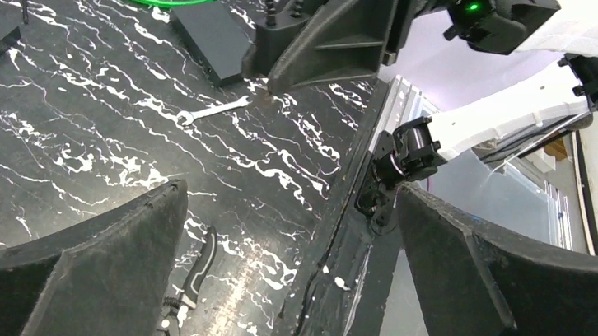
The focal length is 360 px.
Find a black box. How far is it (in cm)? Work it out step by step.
Pixel: (216, 39)
Endpoints: (193, 6), (241, 80)
Apparent span = √((241 - 193)² + (80 - 6)²) = 88 px
Actual span ≈ 16.2 cm
Distance from the camera = focal length × actual span / apparent span = 360 × 16.2 / 88 = 66.3 cm
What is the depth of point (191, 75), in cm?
59.0
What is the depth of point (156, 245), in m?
0.12
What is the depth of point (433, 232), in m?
0.11
